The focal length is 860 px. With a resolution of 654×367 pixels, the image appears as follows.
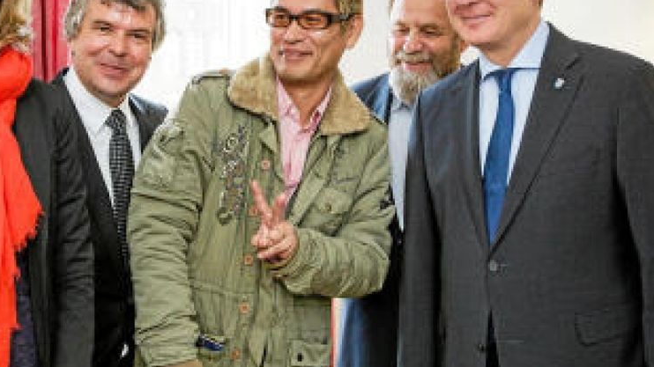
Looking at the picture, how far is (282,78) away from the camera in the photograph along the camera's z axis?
175 centimetres

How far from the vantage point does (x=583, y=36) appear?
3.85 meters

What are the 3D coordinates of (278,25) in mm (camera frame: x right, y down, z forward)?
(-99, -321, 1739)

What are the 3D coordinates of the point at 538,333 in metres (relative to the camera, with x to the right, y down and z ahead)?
(0.38, 0.27, 1.61)

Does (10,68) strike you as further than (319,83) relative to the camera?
No

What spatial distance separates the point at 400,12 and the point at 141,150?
0.81 m

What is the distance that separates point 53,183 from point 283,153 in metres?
0.47

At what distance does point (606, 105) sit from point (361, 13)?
54 cm

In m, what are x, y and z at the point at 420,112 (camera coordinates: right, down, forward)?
(0.20, -0.15, 1.86)

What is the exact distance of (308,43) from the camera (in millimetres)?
1722

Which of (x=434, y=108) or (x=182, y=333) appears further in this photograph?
(x=434, y=108)

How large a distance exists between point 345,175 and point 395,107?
50 centimetres

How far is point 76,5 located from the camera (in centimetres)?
199

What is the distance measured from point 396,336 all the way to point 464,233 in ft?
1.42

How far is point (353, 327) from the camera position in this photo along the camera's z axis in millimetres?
2053

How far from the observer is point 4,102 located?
1.46 m

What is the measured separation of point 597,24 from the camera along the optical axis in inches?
149

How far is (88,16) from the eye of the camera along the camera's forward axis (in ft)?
6.40

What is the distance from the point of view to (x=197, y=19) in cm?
362

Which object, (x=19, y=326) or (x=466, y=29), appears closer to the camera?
(x=19, y=326)

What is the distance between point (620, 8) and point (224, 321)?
8.91 ft
